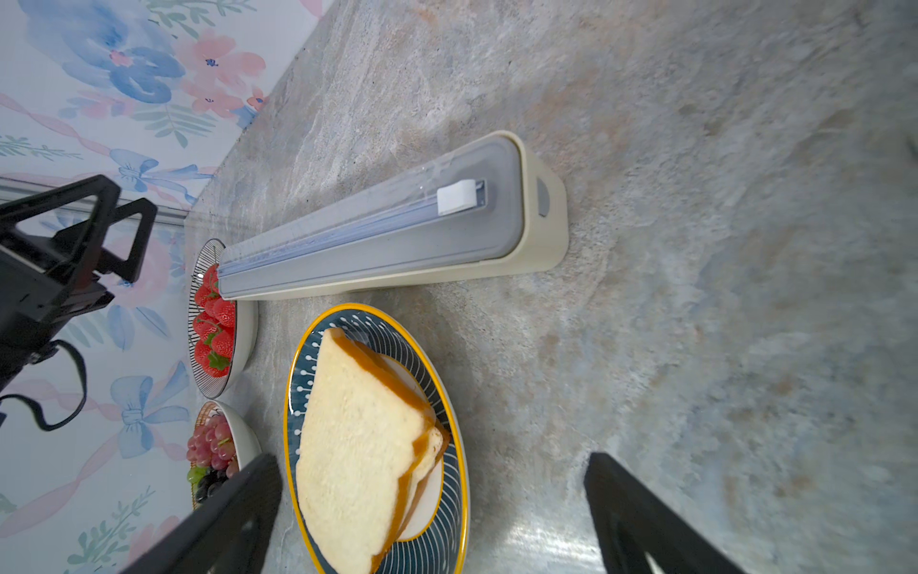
Measured along the approach axis, the fingertips are short of the long cream box at 377,238 by 120 mm.
Lining the jaws up with the dark blue striped plate at 450,517 requires a translation of 5 mm to the right and 112 mm down.
From the fingertips, the distance to the white slider at 458,197 comes to 100 mm.
The horizontal and vertical correction to target the long cream box at 377,238 is 39 mm to the left and 26 mm up.
